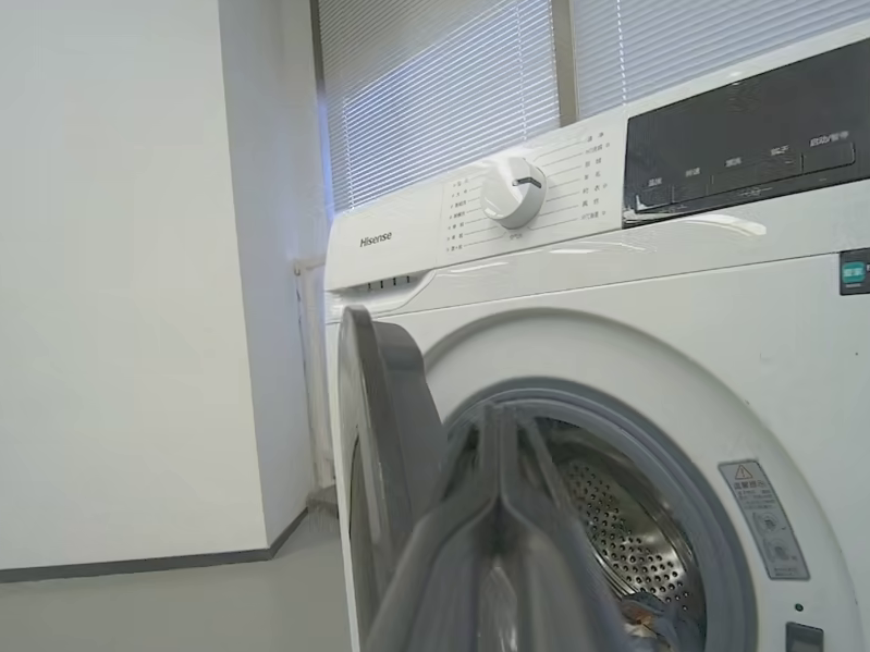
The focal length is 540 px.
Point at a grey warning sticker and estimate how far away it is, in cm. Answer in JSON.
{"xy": [746, 477], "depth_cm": 33.6}
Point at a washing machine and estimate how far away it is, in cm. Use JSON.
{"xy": [693, 279], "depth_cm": 34.3}
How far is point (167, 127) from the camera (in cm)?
135.9
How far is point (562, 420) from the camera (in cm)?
41.2
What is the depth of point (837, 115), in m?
0.29
